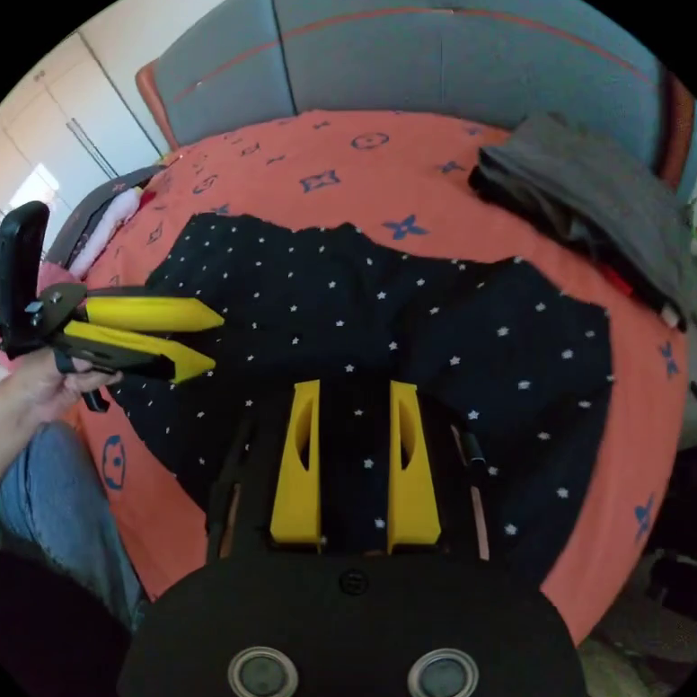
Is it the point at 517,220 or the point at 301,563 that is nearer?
the point at 301,563

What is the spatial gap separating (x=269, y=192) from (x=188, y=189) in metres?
0.369

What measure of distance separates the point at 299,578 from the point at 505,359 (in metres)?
0.170

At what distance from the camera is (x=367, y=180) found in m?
0.342

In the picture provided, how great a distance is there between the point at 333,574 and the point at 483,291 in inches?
7.72

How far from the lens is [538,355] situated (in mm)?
148

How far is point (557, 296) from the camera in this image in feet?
0.526

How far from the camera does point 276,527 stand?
0.054 meters

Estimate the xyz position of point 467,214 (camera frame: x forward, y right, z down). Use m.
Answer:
(0.269, 0.143, -0.167)

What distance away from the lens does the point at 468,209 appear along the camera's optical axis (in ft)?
0.894

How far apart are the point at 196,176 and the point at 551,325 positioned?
884 mm

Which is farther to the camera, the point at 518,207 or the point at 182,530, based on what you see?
the point at 518,207

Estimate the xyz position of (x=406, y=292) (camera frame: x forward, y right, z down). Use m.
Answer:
(0.202, 0.047, -0.046)

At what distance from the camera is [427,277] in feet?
0.677

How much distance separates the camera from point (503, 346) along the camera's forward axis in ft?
0.517

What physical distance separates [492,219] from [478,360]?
210mm

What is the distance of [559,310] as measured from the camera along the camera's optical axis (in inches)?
6.13

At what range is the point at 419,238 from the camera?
264mm

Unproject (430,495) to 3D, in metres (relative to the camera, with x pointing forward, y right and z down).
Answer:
(0.063, 0.025, 0.042)

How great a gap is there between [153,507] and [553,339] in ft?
1.316

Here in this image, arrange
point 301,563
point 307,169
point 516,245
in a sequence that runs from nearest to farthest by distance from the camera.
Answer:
point 301,563
point 516,245
point 307,169

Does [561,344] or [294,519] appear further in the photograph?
[561,344]

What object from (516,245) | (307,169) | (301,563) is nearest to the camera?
(301,563)
